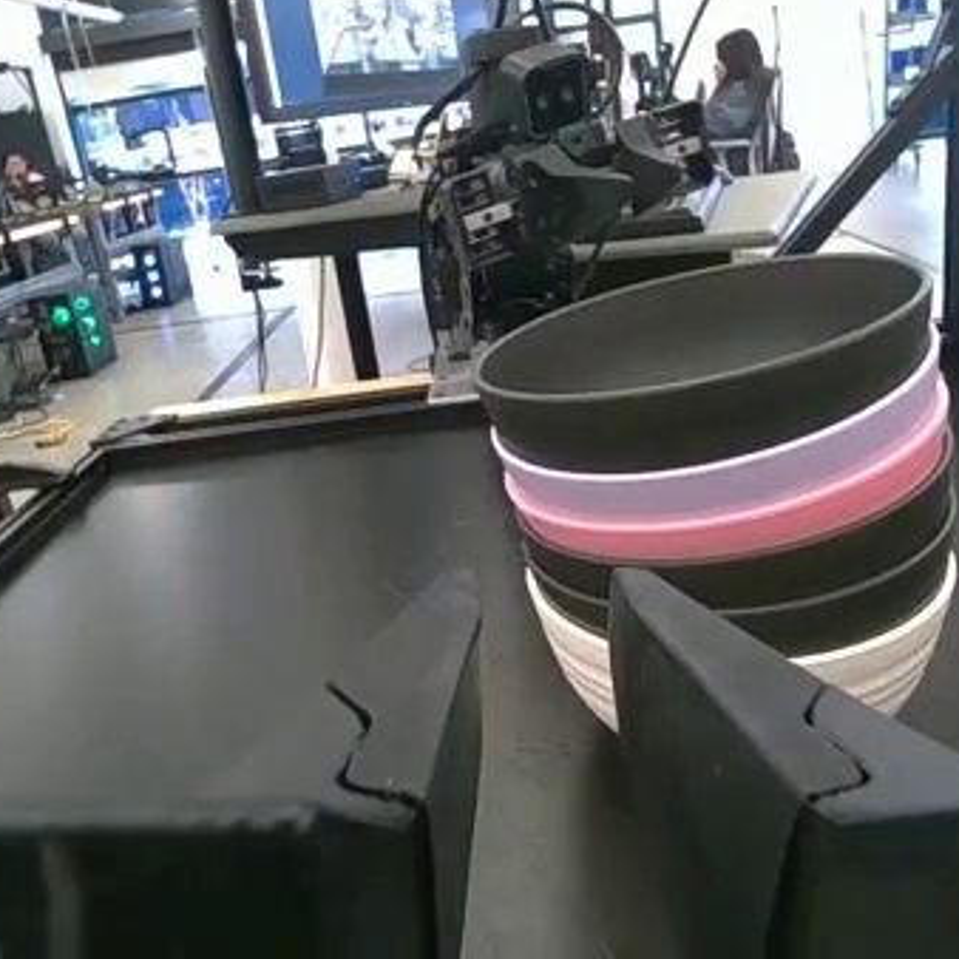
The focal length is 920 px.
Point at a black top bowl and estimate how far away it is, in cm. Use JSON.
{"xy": [662, 344], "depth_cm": 38.0}
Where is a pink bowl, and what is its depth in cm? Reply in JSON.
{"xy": [844, 503], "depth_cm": 26.0}
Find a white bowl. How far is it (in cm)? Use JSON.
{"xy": [875, 671], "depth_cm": 28.2}
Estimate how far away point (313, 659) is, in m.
0.461
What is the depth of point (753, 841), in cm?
6.7
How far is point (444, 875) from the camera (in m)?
0.072
